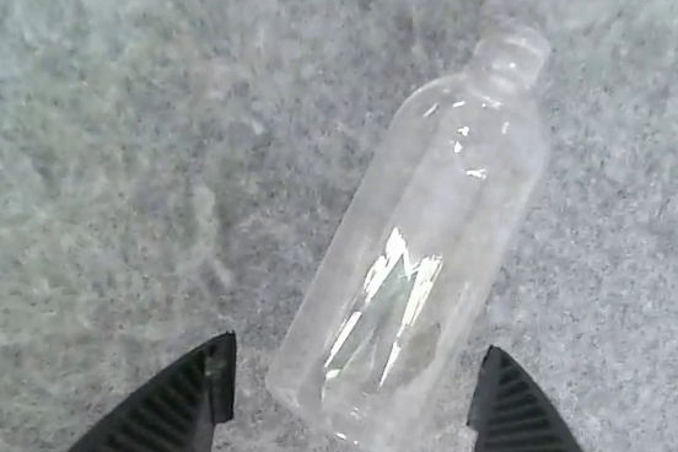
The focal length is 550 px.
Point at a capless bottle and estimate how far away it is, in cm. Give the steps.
Pixel: (419, 252)
Edge pixels: (331, 433), (521, 26)
Apparent size = sqrt((521 - 331)^2 + (433 - 26)^2) = 449 px
Actual size ≈ 14.0 cm
Distance from the camera = focal length * actual size / apparent size = 550 * 14.0 / 449 = 17.1 cm
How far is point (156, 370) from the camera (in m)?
0.15
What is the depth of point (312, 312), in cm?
16.5
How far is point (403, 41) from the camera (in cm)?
16.1
